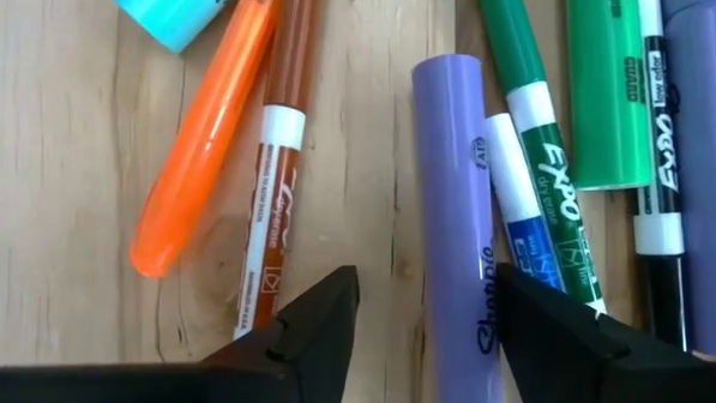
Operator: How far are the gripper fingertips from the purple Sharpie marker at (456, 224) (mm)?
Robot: 23mm away.
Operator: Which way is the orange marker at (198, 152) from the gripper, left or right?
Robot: The answer is left.
